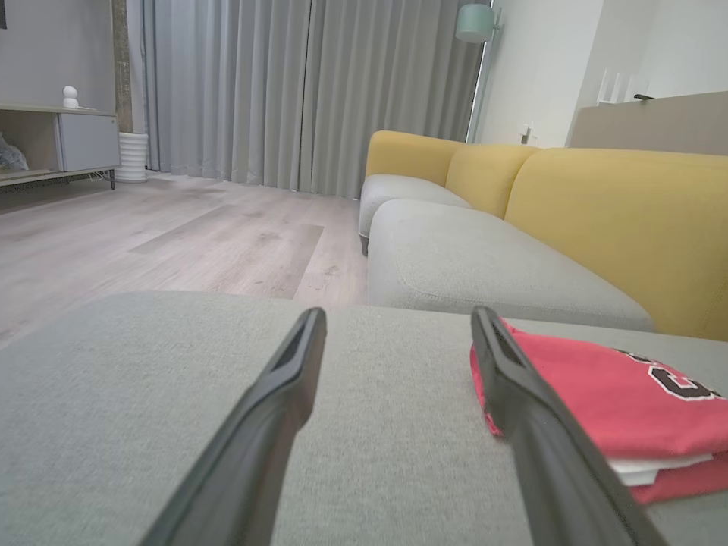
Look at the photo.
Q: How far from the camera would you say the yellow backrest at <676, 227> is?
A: Roughly 0.72 m.
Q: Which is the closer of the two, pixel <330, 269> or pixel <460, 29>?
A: It's pixel <330, 269>.
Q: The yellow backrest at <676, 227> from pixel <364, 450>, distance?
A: Estimated: 0.85 m.
